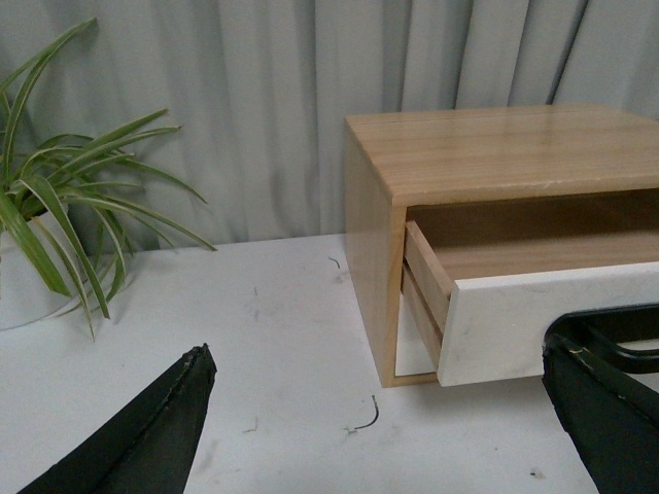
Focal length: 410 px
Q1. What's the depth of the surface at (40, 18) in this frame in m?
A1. Around 0.462 m

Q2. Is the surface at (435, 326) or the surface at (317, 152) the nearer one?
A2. The surface at (435, 326)

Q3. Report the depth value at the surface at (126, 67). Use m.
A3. Around 0.499 m

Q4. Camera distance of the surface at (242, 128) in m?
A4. Around 0.557 m

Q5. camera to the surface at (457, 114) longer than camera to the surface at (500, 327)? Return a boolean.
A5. True

